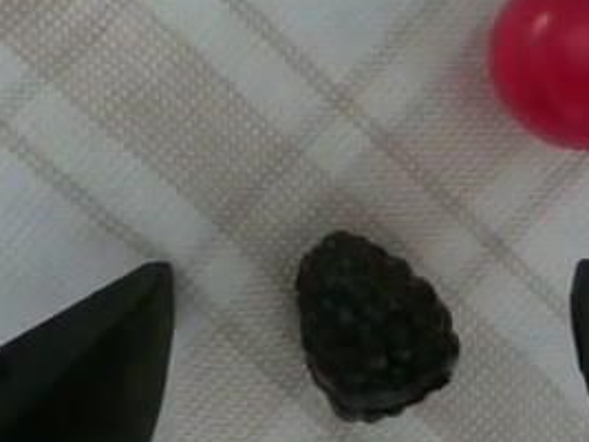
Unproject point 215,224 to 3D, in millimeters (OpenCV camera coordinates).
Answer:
(-13, 0, 114)

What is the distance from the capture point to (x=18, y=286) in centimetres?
11.1

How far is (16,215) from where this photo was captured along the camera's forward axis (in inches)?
4.33

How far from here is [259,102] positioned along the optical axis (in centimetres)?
11.3

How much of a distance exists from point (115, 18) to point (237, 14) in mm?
19

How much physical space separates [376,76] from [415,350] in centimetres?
4.4

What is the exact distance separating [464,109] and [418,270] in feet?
0.090

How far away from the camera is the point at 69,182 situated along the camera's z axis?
111 millimetres

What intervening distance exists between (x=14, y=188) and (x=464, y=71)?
7.4 cm

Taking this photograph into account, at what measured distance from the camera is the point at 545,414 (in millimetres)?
123

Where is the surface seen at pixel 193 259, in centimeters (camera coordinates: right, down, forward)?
(-1.6, 0.6, 11.5)

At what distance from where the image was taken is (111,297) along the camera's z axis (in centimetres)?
9.2

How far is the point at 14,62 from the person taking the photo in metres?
0.108

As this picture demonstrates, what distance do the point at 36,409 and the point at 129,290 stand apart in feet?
0.096

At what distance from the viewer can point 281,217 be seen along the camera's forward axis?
0.379ft

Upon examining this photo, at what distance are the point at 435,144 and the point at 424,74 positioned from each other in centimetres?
1.2

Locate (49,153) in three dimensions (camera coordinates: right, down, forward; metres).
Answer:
(-0.038, -0.011, 0.110)

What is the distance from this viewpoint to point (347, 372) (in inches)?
4.00
